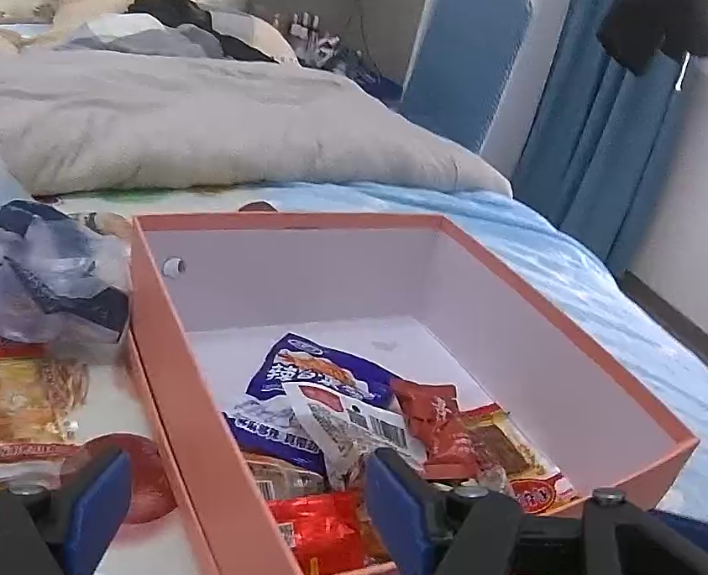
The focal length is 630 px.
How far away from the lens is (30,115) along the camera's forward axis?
0.69 metres

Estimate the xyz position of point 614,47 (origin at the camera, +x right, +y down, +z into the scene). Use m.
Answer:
(0.663, -0.589, 1.384)

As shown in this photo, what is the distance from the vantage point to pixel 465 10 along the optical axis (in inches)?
70.35

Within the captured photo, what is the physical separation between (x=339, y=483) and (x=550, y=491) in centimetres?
19.1

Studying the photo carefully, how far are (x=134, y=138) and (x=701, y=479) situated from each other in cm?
77.1

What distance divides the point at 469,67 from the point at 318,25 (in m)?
0.66

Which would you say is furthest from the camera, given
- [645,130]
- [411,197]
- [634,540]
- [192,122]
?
[645,130]

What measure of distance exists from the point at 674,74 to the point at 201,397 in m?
2.11

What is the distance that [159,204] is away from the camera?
74.6cm

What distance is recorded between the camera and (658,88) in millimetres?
2027

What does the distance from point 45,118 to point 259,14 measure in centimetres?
154.1

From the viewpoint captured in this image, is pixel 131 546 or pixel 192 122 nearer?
pixel 131 546

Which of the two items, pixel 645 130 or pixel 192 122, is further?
pixel 645 130

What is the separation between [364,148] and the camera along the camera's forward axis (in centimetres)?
93.5

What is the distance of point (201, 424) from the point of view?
0.33m

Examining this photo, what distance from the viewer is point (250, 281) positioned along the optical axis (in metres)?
0.55

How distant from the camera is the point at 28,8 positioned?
5.197ft

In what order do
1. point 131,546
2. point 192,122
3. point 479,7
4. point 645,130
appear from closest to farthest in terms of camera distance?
point 131,546
point 192,122
point 479,7
point 645,130

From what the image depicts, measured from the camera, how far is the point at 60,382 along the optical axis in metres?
0.45

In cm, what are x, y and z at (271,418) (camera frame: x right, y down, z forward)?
(-5.8, 9.4, 44.4)

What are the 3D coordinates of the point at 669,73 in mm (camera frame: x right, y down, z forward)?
(1137, -747, 1922)

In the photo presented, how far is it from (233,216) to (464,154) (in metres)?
0.62

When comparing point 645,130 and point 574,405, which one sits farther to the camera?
point 645,130
